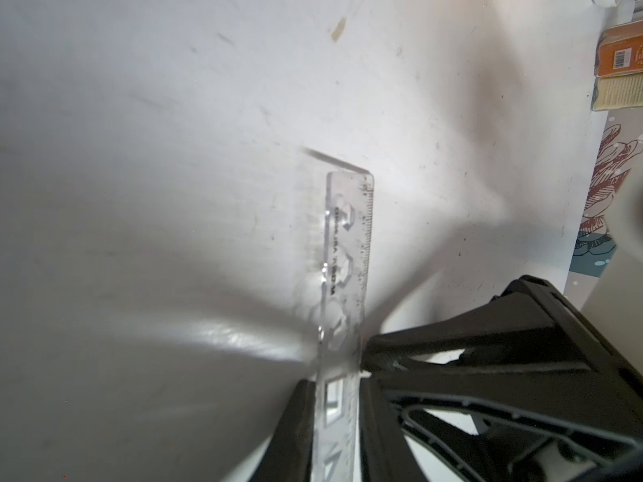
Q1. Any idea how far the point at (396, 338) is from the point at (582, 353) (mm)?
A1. ~68 mm

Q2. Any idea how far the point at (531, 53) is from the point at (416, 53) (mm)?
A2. ~146 mm

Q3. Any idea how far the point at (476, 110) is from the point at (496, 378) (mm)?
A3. ~120 mm

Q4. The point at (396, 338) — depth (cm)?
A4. ~10.7 cm

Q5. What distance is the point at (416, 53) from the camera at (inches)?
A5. ~3.8 in

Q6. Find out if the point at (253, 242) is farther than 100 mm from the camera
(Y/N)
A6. N

